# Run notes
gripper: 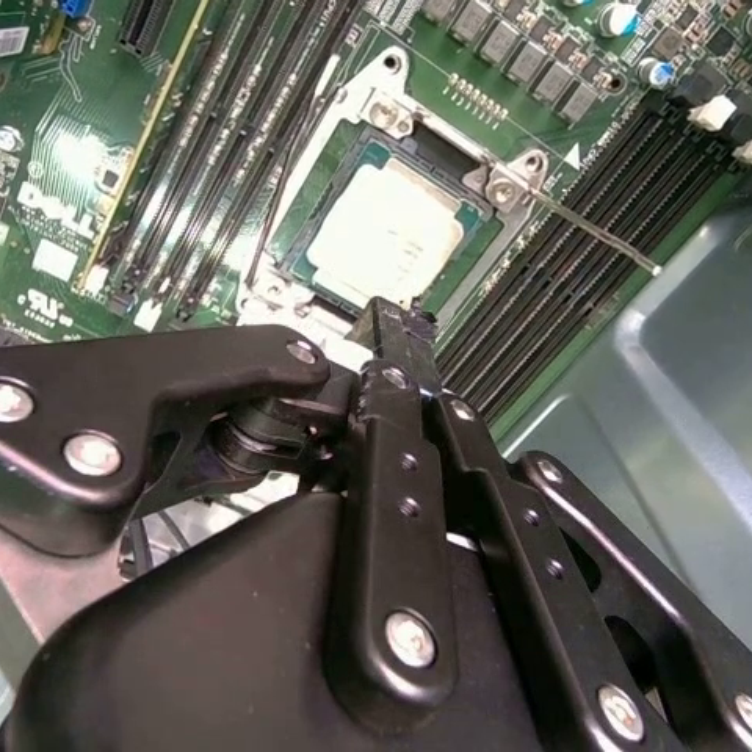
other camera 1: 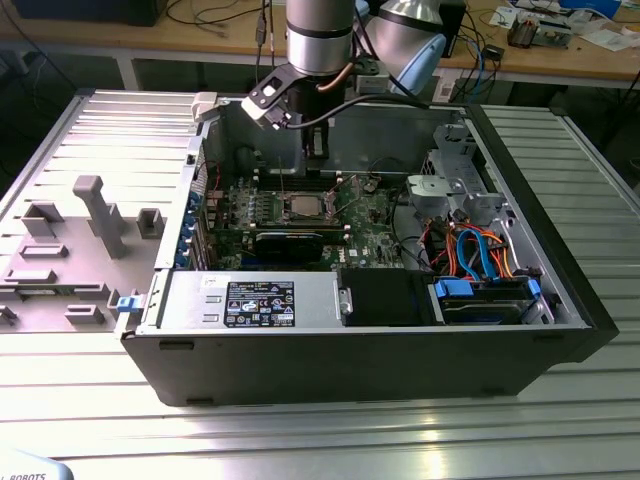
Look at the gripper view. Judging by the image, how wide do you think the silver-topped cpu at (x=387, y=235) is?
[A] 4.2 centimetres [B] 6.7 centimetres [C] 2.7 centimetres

A

